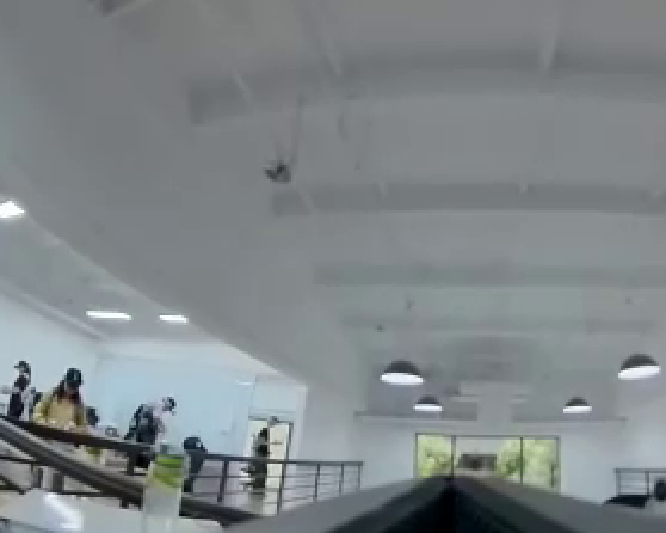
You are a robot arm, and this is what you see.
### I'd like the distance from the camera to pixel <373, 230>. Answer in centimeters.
446 cm.

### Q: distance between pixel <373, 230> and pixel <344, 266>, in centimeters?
92 cm.

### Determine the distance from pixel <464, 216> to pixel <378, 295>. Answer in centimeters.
204 cm.

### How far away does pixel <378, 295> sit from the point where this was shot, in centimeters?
549 cm.

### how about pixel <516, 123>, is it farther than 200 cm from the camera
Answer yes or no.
Yes.

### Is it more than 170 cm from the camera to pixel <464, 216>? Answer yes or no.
Yes.

